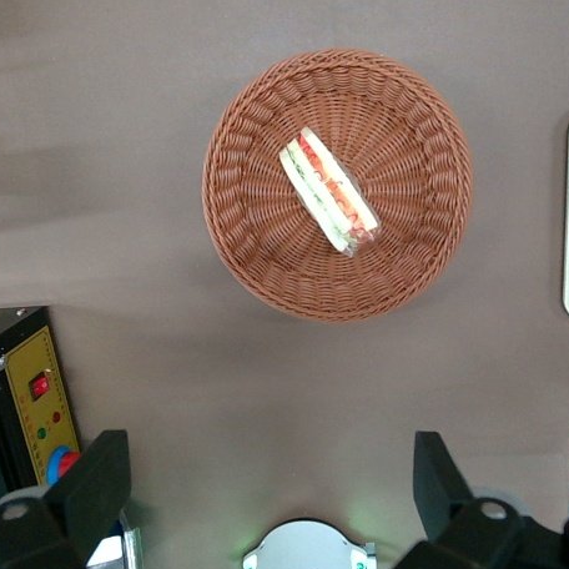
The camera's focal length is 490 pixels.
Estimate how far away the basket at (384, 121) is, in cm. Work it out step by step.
Actual size ≈ 29.0 cm
Edges: (336, 50), (336, 321)
Size in the image = 321 - 50 = 271 px
Depth = focal length × actual size / size in the image = 490 × 29.0 / 271 = 52.4 cm
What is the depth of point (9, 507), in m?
0.104
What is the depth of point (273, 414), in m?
0.667
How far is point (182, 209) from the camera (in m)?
0.587
